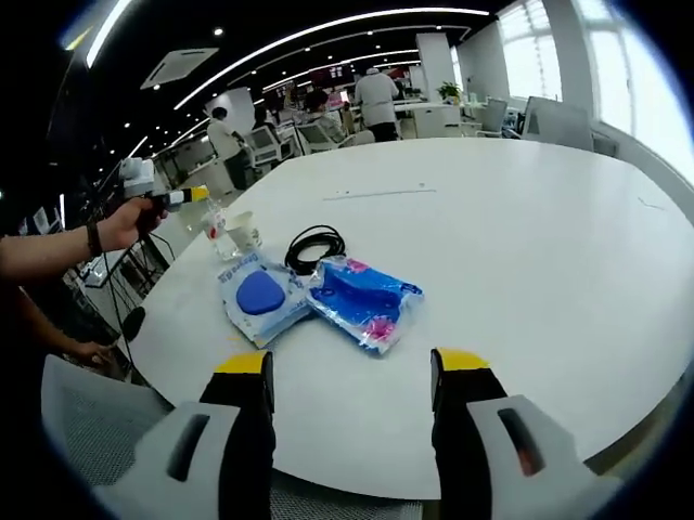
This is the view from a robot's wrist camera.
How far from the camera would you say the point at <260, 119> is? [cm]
252.6 centimetres
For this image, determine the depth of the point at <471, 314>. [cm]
24.4 centimetres
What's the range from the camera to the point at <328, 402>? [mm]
204 millimetres
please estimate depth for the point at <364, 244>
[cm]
40.3 centimetres
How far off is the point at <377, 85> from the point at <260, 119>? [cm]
159.7 centimetres
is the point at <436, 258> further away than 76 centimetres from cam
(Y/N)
N
